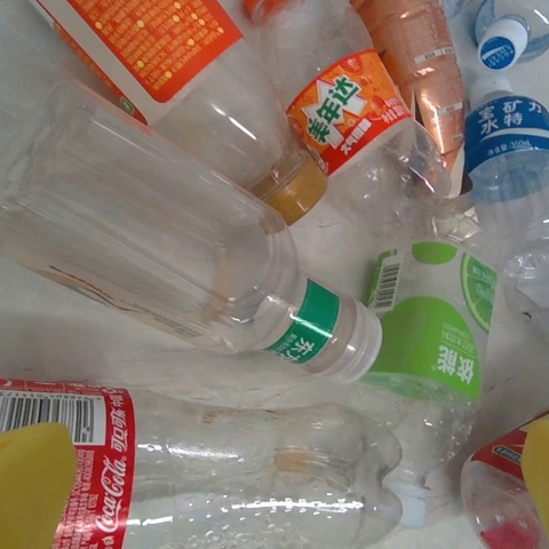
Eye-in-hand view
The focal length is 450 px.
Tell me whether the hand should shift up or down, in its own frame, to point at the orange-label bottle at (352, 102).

up

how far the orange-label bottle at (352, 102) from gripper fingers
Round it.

17cm

